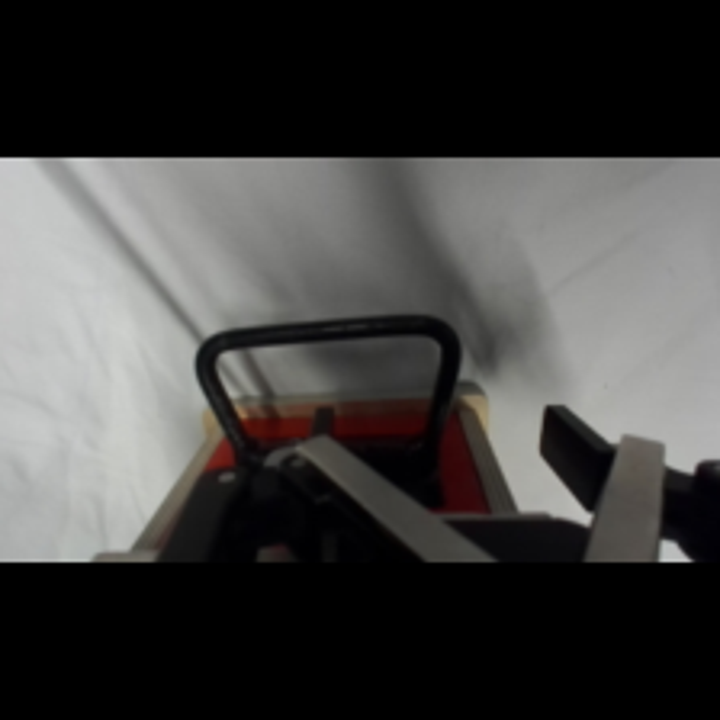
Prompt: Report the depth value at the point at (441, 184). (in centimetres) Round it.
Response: 17 centimetres

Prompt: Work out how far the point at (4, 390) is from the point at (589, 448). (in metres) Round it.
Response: 0.28 metres

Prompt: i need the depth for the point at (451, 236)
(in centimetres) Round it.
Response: 18 centimetres

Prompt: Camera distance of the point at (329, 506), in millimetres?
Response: 95 millimetres

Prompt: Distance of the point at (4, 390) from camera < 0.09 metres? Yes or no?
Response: no

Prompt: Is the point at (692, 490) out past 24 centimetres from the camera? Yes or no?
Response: no

